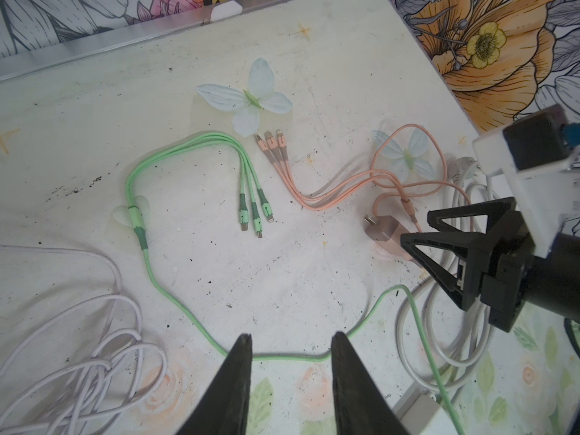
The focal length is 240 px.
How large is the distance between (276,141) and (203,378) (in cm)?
25.7

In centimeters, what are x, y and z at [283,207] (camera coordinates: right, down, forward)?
(-0.8, -1.2, 29.8)

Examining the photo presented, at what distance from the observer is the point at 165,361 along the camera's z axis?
0.755 ft

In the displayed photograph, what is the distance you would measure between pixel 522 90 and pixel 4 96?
0.708 m

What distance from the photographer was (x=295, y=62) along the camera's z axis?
0.349 m

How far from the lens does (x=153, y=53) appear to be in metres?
0.294

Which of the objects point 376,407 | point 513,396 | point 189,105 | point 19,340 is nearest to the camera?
point 376,407

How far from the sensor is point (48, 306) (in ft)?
0.722

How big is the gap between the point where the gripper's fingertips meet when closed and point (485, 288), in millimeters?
178

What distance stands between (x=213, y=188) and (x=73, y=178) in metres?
0.132

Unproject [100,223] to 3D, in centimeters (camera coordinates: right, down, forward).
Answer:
(-18.6, 0.5, 24.3)

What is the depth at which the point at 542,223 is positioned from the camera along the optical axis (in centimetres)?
17.0

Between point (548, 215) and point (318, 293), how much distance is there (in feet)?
0.686

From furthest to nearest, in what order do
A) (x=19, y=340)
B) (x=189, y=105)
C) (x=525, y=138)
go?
(x=189, y=105) → (x=19, y=340) → (x=525, y=138)

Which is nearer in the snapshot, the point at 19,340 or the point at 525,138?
the point at 525,138

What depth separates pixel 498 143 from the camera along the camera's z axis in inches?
6.87

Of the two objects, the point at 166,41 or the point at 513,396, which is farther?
the point at 513,396

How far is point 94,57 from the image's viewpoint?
0.902 ft

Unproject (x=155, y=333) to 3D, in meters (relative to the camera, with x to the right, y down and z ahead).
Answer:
(-0.128, 0.103, 0.238)

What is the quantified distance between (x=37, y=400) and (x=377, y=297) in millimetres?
335

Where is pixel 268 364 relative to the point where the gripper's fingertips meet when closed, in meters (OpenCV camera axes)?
(-0.024, 0.095, 0.161)

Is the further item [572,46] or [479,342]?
[572,46]

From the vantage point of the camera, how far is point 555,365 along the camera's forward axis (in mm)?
362

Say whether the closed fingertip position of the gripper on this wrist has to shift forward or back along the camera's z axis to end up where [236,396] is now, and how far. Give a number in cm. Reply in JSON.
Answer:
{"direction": "back", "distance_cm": 2.5}

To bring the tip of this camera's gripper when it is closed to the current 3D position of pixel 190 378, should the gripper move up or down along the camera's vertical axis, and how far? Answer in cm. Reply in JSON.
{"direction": "down", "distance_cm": 9.6}

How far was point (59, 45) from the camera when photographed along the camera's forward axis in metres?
0.280

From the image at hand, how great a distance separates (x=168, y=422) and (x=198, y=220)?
17.5 cm
